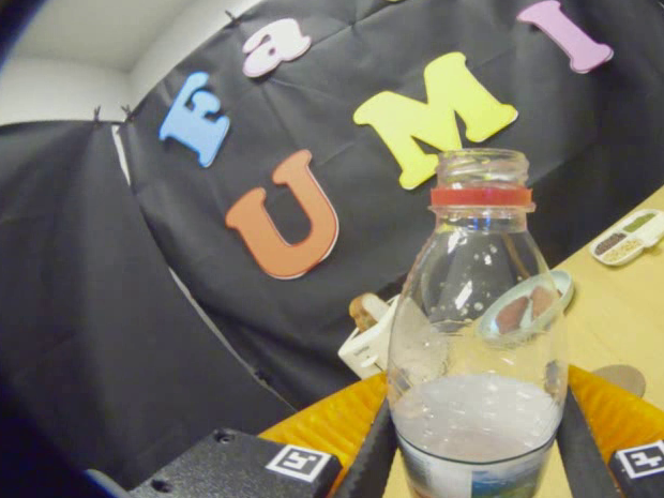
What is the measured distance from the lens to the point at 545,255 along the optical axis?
689 millimetres

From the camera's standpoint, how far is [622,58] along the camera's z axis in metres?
0.564

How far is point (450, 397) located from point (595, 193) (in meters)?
0.818

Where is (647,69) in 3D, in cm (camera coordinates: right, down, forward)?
(78.4, -58.8, 53.6)

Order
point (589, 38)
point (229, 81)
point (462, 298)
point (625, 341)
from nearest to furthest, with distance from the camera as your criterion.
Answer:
point (462, 298) < point (625, 341) < point (589, 38) < point (229, 81)

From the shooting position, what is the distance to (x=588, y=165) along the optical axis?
63.9 centimetres

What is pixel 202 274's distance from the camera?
1.003 metres

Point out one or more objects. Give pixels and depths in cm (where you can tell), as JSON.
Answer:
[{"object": "ridged orange coaster", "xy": [627, 420], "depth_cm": 6.7}, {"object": "clear plastic bottle", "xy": [476, 349]}]

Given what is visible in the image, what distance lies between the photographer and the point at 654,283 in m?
0.338

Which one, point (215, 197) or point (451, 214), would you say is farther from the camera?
point (215, 197)

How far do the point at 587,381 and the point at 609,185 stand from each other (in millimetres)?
799

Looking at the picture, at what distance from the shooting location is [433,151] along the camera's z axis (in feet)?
2.548

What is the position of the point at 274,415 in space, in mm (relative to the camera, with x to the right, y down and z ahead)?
(-213, 528, 906)

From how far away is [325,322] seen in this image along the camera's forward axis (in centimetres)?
90.9

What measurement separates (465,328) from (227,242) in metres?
0.973

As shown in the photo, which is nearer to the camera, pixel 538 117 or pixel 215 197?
pixel 538 117

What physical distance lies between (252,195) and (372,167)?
1.164 feet

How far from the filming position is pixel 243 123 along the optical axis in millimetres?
986
